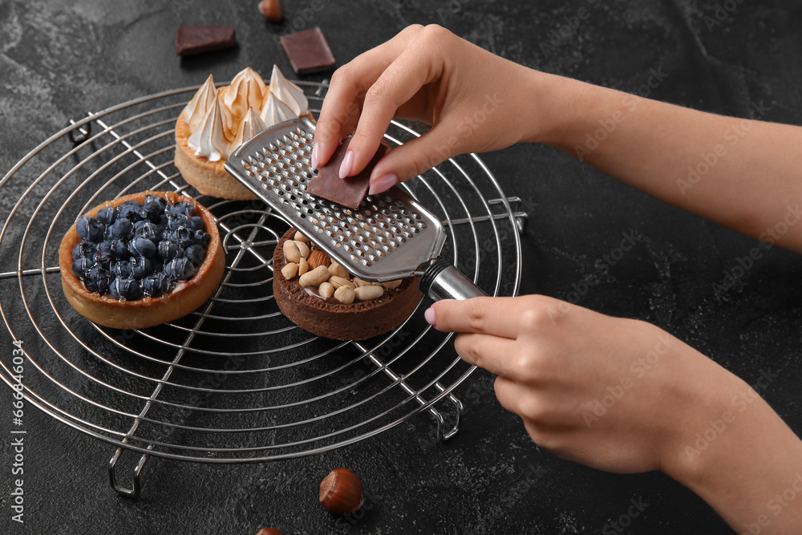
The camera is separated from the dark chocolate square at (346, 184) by 20 inches.
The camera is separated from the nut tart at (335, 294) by 21 inches.
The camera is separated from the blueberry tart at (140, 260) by 21 inches.
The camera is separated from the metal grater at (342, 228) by 20 inches.
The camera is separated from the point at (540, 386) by 17 inches.
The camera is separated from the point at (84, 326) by 22 inches.
